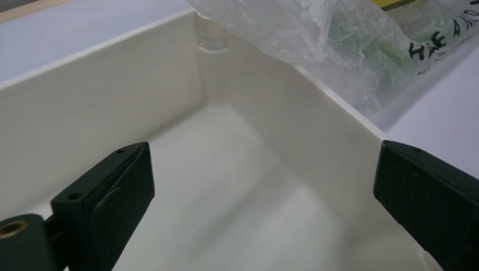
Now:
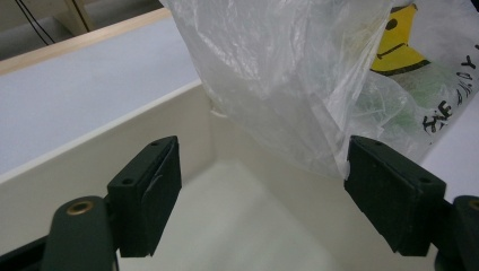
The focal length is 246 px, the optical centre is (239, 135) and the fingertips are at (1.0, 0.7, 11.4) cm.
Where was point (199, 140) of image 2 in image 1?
[187, 79]
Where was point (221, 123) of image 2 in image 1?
[211, 60]
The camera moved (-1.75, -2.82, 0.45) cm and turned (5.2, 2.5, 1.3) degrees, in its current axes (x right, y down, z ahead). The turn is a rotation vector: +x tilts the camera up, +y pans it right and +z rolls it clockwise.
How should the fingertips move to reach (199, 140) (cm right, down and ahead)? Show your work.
Match in image 1: (187, 79)
Lens distortion: small
Without the rotation = (187, 79) rotated by (-5.2, -2.5, -1.3) degrees = (176, 103)
Disparity in y = 103 - 140 = -37 px
Pixels from centre = 103 - 135 = -32 px
Depth = (focal length × move down - pixels from centre × move ahead) / disparity = (246 × (-2.82) - (-32) × 0.45) / (-37) = (-693.72 - (-14.4)) / (-37) = -679.32 / (-37) = 18.4 cm
Right of the camera = (x - centre x) × depth / focal length = (199 - 239) × 18.4 / 246 = -3.0 cm
Down from the camera = (y - centre y) × depth / focal length = (140 - 135) × 18.4 / 246 = 0.4 cm
From the fingertips = (right, down, depth) - fingertips = (-3.0, 0.4, 18.4) - (1.0, 0.7, 11.4) = (-4.0, -0.3, 7.0) cm
Between the fingers? no
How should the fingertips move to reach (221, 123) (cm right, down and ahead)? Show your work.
Match in image 1: (211, 60)
Lens distortion: small
Without the rotation = (211, 60) rotated by (-5.2, -2.5, -1.3) degrees = (199, 84)
Disparity in y = 84 - 123 = -39 px
Pixels from centre = 84 - 135 = -51 px
Depth = (focal length × move down - pixels from centre × move ahead) / disparity = (246 × (-2.82) - (-51) × 0.45) / (-39) = (-693.72 - (-22.95)) / (-39) = -670.77 / (-39) = 17.2 cm
Right of the camera = (x - centre x) × depth / focal length = (221 - 239) × 17.2 / 246 = -1.3 cm
Down from the camera = (y - centre y) × depth / focal length = (123 - 135) × 17.2 / 246 = -0.8 cm
From the fingertips = (right, down, depth) - fingertips = (-1.3, -0.8, 17.2) - (1.0, 0.7, 11.4) = (-2.3, -1.5, 5.8) cm
Between the fingers? no
